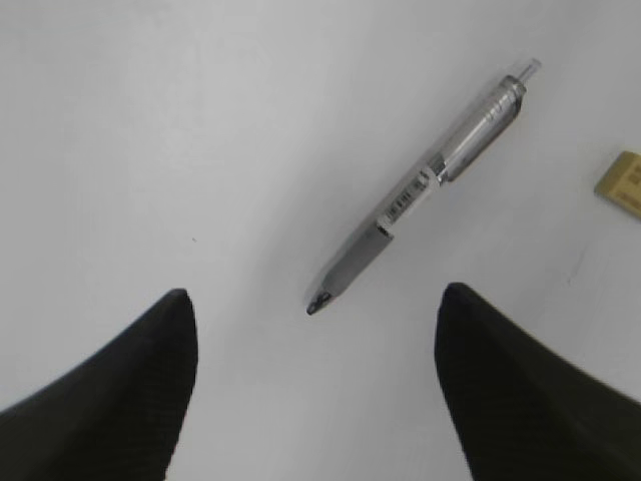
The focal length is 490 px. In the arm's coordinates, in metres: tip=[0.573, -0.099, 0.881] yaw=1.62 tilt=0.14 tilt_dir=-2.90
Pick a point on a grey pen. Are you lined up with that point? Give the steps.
Grey pen: at (499, 109)
Spot straight below the gripper: (319, 212)
Offset right in the image ~ 0.072 m
Offset up in the image ~ 0.045 m
Image right, in the arm's axes = (cos(yaw), sin(yaw)) = (cos(1.62), sin(1.62)) = (-0.049, 0.999)
Image up, in the arm's axes = (-sin(yaw), cos(yaw)) = (-0.999, -0.049)
Move = offset right * image right + offset up * image up = 0.072 * (-0.049, 0.999) + 0.045 * (-0.999, -0.049) = (-0.048, 0.070) m
New position = tip + move = (0.573, -0.099) + (-0.048, 0.070) = (0.525, -0.029) m
Distance to move = sqrt((-0.048)**2 + 0.070**2) = 0.085 m
Lined up (within 0.02 m)? 0.085 >= 0.02, so no
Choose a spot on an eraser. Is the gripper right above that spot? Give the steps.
Eraser: at (619, 185)
Spot straight below the gripper: (319, 212)
Offset right in the image ~ 0.126 m
Offset up in the image ~ 0.014 m
Image right, in the arm's axes = (cos(yaw), sin(yaw)) = (cos(1.62), sin(1.62)) = (-0.049, 0.999)
Image up, in the arm's axes = (-sin(yaw), cos(yaw)) = (-0.999, -0.049)
Move = offset right * image right + offset up * image up = 0.126 * (-0.049, 0.999) + 0.014 * (-0.999, -0.049) = (-0.020, 0.125) m
New position = tip + move = (0.573, -0.099) + (-0.020, 0.125) = (0.553, 0.026) m
Distance to move = sqrt((-0.020)**2 + 0.125**2) = 0.127 m
Lined up (within 0.02 m)? 0.127 >= 0.02, so no
